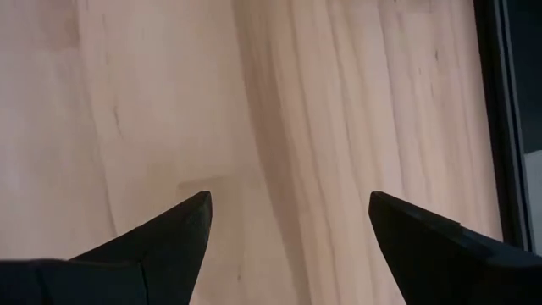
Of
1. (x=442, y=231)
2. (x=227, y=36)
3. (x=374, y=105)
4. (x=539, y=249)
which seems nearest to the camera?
(x=442, y=231)

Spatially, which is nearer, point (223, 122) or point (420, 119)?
point (223, 122)

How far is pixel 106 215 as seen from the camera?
0.190 m

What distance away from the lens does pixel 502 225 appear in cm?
31.9

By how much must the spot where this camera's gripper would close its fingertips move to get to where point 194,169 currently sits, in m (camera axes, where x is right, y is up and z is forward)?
(-0.068, 0.007, 0.101)

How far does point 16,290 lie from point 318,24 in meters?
0.260

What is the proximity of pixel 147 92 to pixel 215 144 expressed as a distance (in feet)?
0.203

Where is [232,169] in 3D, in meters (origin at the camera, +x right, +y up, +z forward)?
(-0.030, -0.012, 0.219)

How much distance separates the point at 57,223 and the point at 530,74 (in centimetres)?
47.9

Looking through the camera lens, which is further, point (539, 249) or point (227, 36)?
point (539, 249)

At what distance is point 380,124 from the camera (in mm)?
266

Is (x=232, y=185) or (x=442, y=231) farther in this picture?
(x=232, y=185)

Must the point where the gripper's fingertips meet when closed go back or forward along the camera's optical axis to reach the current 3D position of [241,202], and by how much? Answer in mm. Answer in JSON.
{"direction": "forward", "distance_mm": 112}

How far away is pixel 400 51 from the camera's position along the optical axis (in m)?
0.274

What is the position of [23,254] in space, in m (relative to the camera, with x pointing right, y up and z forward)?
(-0.159, -0.065, 0.175)

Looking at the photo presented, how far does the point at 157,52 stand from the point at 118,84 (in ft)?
0.120

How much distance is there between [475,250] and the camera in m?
0.061

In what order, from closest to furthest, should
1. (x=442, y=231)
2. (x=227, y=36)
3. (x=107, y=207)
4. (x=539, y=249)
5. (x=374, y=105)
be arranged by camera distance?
(x=442, y=231) < (x=107, y=207) < (x=227, y=36) < (x=374, y=105) < (x=539, y=249)

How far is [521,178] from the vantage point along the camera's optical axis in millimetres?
309

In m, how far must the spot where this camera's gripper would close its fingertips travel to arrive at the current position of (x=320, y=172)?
0.140

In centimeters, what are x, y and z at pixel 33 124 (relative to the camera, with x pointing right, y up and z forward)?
(-15.5, 1.9, 17.8)

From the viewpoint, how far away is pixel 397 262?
88mm

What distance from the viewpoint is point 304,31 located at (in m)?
0.240

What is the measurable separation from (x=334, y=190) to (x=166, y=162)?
0.146 m

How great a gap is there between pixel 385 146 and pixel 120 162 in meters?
0.232

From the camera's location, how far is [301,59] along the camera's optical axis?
239 millimetres

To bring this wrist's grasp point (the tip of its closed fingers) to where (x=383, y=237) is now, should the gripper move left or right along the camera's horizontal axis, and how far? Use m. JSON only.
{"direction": "right", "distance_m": 0.030}
